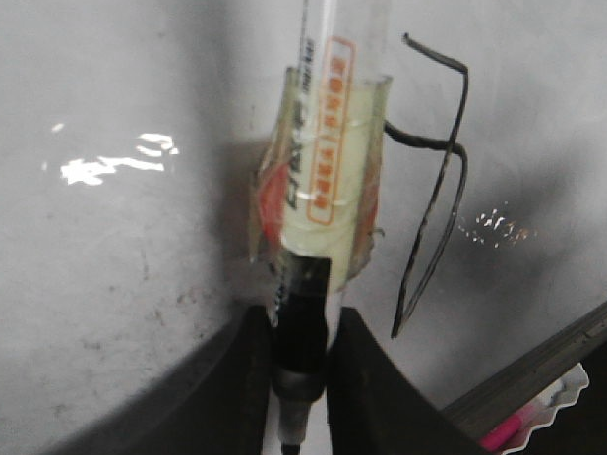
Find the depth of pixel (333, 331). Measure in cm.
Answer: 10.0
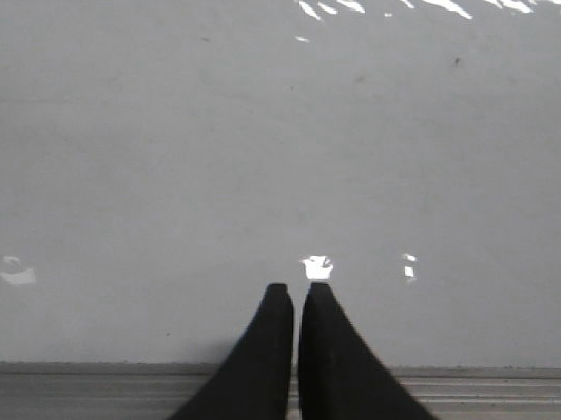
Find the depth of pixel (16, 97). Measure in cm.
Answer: 15.7
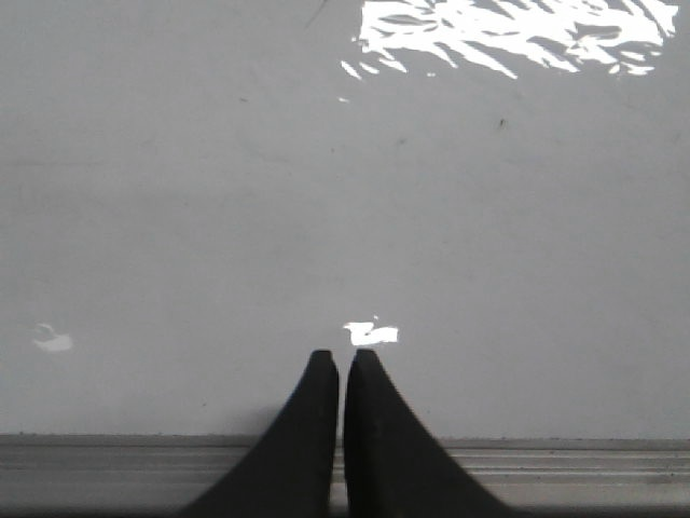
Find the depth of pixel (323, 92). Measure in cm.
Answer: 16.1
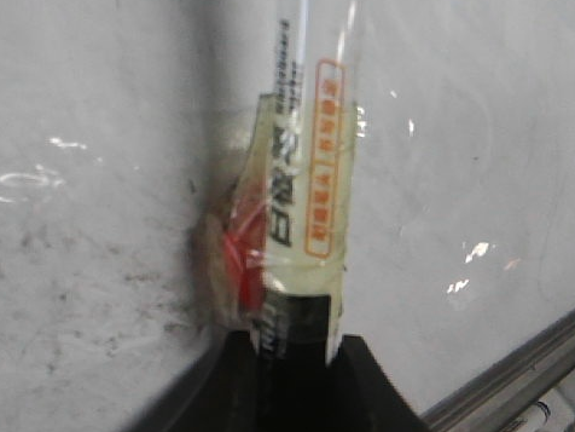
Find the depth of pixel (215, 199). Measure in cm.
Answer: 12.6
